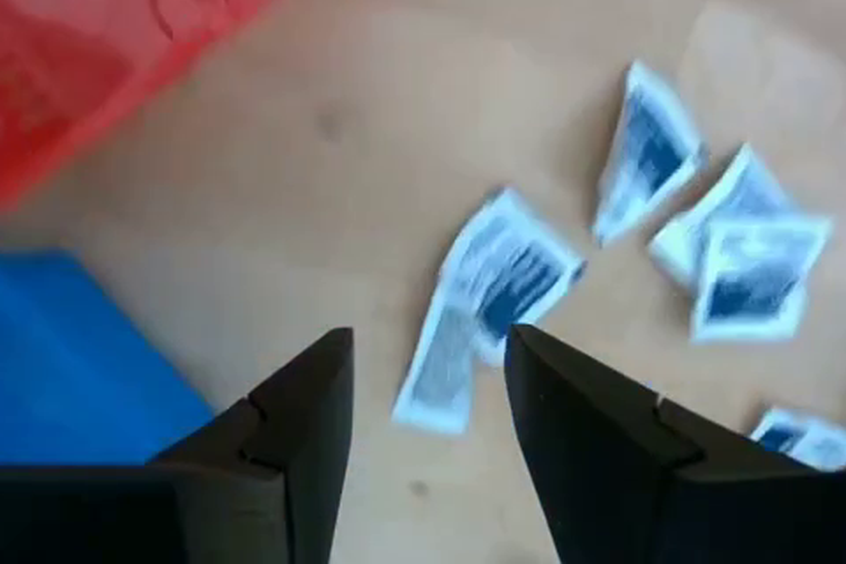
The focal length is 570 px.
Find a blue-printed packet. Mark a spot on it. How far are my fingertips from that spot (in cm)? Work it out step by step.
Where the fingertips would meet: pixel (426, 347), depth ≈ 10.9 cm
Blue-printed packet: pixel (494, 289), depth ≈ 21.1 cm
Ahead = object depth - fingertip depth = 21.1 - 10.9 = 10.2 cm
Right of the fingertips ≈ 3.5 cm
Down from the fingertips ≈ -0.4 cm
Distance = √(ahead² + right² + down²) = √(10.2² + 3.5² + (-0.4)²) = 10.8 cm
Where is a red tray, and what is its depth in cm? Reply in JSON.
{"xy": [2, 53], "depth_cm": 17.0}
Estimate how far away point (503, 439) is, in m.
0.233
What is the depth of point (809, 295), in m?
0.227
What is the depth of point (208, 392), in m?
0.215
